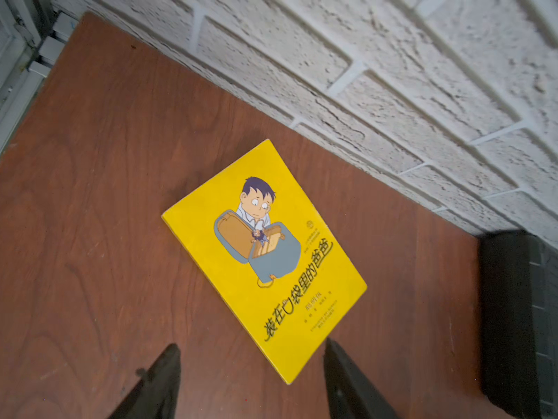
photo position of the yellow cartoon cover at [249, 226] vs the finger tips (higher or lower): higher
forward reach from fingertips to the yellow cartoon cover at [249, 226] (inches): 6.4
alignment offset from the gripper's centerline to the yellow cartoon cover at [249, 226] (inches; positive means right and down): [-0.3, 1.5]
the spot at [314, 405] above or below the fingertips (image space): below
